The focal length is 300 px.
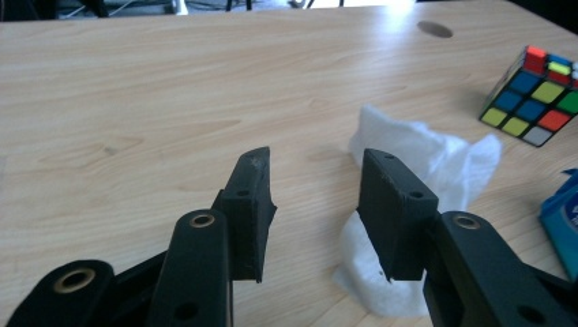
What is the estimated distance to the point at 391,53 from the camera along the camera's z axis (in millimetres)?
343

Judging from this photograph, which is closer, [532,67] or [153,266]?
[153,266]

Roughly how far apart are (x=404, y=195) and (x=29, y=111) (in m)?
0.265

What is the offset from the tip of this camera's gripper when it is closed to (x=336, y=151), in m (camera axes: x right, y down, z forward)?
(0.026, -0.017, 0.114)

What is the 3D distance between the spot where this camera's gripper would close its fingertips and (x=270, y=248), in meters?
0.073

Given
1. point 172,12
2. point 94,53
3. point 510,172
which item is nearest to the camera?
point 510,172

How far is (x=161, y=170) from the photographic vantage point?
0.196 m

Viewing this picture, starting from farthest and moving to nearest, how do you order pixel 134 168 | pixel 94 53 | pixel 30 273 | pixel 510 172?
pixel 94 53 > pixel 510 172 > pixel 134 168 > pixel 30 273

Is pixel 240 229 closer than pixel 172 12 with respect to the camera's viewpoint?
Yes

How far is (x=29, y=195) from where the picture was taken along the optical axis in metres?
0.172

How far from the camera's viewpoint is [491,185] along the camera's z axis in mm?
223

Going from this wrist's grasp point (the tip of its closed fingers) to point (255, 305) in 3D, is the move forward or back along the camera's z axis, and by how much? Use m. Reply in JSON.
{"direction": "forward", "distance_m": 0.035}

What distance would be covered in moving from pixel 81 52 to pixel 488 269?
0.338 metres

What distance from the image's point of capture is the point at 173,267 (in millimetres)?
57

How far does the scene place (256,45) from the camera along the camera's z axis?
318 mm

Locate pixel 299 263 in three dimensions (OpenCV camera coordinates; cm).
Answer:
(0.6, 5.6, 16.6)

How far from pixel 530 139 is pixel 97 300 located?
327mm

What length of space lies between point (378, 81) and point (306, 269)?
0.215 m

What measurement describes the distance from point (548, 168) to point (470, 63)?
16.5 cm

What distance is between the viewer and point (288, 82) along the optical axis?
0.280m

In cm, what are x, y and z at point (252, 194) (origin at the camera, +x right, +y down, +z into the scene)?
(-0.9, 0.8, 7.8)

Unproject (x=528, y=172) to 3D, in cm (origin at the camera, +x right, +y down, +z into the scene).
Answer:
(19.5, 0.7, 23.9)

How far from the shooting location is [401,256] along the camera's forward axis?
0.078m

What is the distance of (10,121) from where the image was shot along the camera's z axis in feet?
0.677

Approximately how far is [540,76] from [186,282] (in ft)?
0.969

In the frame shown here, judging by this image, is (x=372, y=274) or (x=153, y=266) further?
(x=372, y=274)

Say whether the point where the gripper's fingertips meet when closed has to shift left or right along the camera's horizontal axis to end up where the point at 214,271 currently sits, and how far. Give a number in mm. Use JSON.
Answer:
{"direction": "left", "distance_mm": 24}
